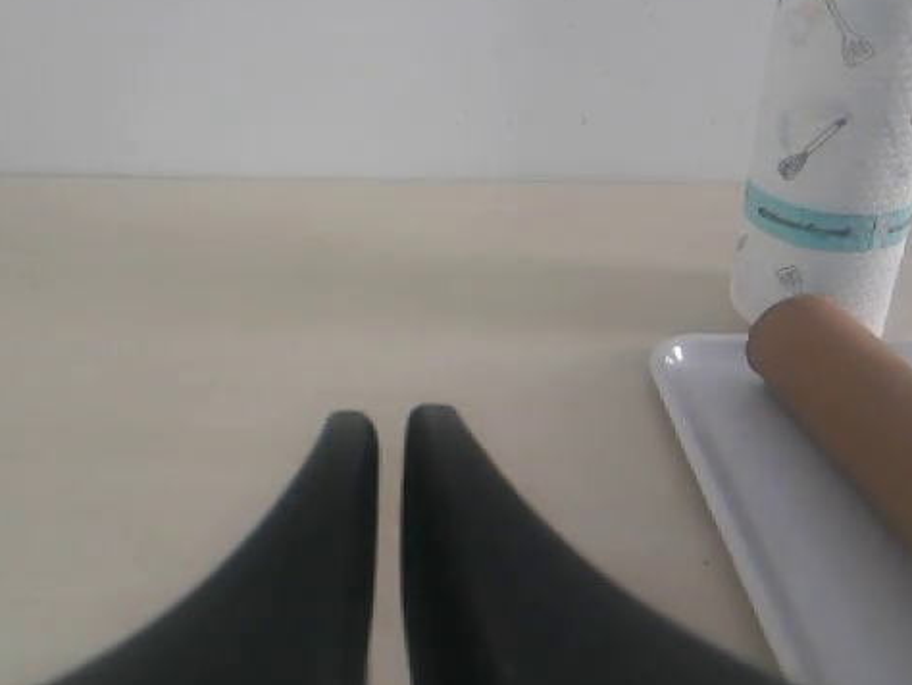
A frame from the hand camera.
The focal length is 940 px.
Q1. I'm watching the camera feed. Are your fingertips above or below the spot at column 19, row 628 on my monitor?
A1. The fingertips appear above the spot at column 19, row 628 in the image.

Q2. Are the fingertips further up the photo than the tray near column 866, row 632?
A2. Yep.

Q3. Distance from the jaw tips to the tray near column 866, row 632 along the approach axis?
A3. 17.2 cm or so.

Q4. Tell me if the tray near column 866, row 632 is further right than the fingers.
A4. yep

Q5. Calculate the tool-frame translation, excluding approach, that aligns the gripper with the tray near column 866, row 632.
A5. Move 16.7 cm to the right and 16.9 cm down.

